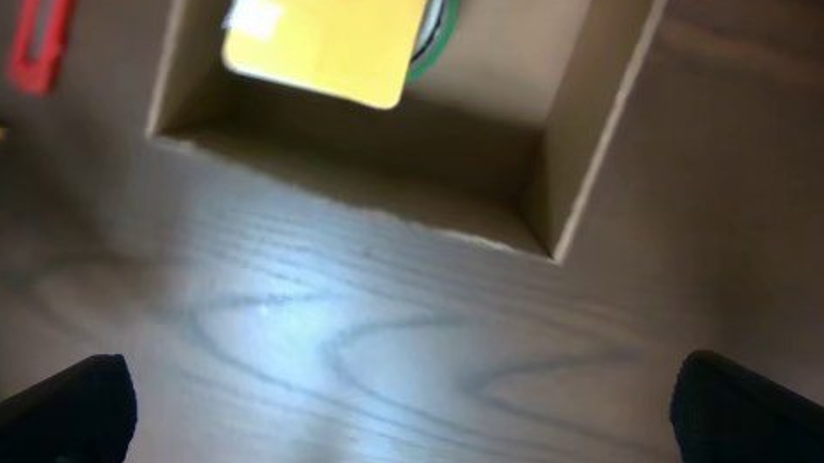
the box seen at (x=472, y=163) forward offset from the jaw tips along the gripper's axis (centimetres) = 25
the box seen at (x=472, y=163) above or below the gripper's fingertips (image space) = above
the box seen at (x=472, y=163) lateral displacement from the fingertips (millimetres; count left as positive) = -42
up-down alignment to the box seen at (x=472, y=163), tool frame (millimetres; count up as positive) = -58
